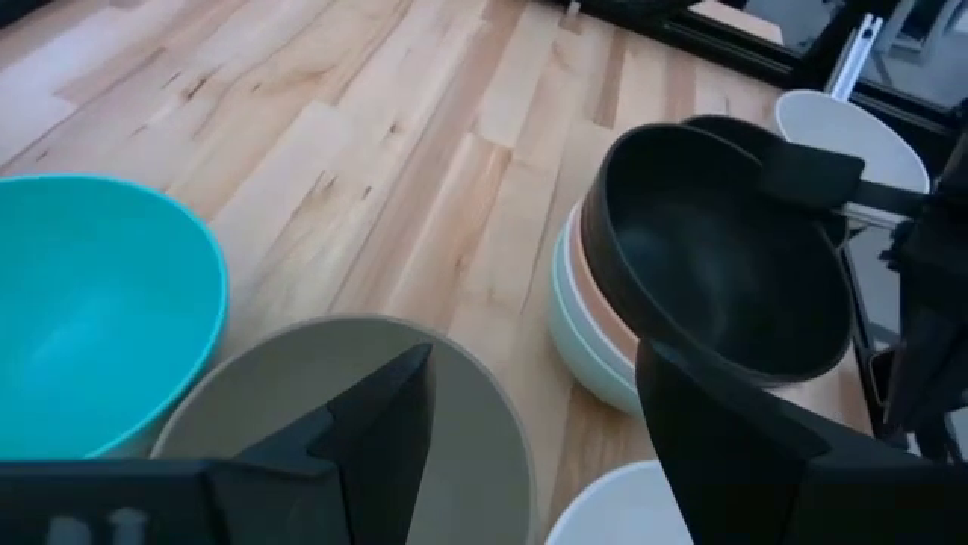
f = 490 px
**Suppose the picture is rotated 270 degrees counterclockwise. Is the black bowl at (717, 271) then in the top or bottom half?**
bottom

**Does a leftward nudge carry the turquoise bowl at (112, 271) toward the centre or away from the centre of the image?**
away from the centre

